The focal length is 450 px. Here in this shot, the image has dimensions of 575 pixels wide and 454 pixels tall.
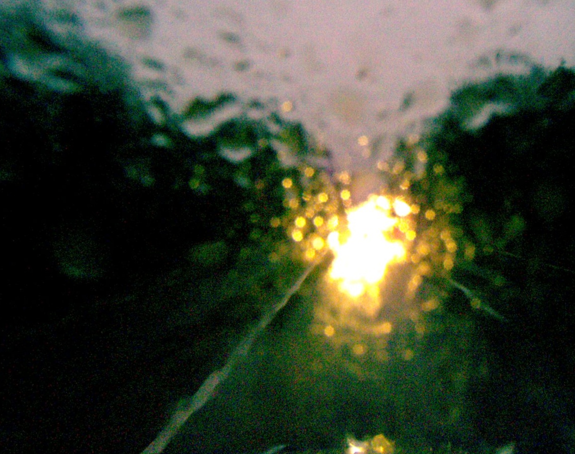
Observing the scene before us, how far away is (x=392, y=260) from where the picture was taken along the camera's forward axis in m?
15.2

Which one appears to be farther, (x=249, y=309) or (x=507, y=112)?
(x=507, y=112)

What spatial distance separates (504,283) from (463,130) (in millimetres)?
45066

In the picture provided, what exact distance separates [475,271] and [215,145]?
19.8 m

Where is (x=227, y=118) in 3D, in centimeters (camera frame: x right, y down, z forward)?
(-429, -776, 3332)

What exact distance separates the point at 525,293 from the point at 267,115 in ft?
159

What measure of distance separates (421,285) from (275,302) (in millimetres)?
3321

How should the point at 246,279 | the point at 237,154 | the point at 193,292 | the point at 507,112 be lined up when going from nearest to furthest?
the point at 193,292
the point at 246,279
the point at 237,154
the point at 507,112

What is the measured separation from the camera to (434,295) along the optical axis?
345 inches

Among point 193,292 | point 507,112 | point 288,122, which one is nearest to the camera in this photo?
point 193,292

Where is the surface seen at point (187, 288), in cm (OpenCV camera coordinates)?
(-257, 160, 1242)

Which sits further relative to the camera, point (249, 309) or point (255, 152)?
point (255, 152)

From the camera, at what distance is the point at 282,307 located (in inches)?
323

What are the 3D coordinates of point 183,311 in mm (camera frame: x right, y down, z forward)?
(-1993, 1649, 9323)

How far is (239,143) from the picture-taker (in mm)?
35889

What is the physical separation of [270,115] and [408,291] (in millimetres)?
50332

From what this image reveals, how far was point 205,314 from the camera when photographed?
29.0 ft

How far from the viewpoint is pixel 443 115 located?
53.6m

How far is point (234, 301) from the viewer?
9969mm

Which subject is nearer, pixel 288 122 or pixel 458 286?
pixel 458 286

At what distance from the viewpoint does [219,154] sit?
27878mm

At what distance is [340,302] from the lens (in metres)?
8.32

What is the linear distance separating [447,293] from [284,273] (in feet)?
19.7
